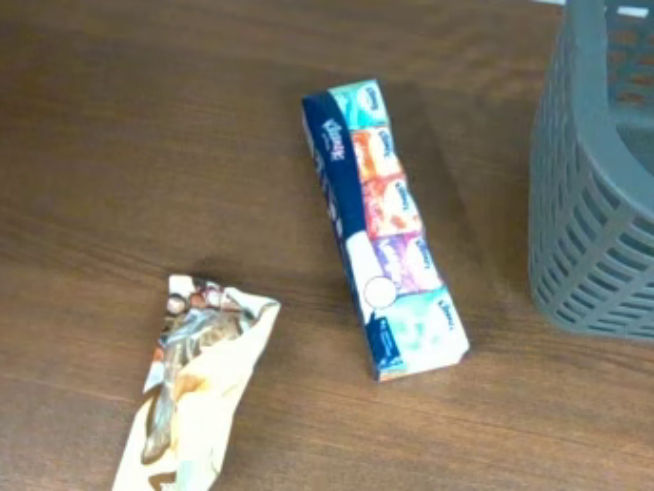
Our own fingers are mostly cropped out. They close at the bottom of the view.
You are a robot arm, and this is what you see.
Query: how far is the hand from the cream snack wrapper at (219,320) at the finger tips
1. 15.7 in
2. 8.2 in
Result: 1
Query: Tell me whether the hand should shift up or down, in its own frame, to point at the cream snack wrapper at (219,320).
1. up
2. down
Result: 2
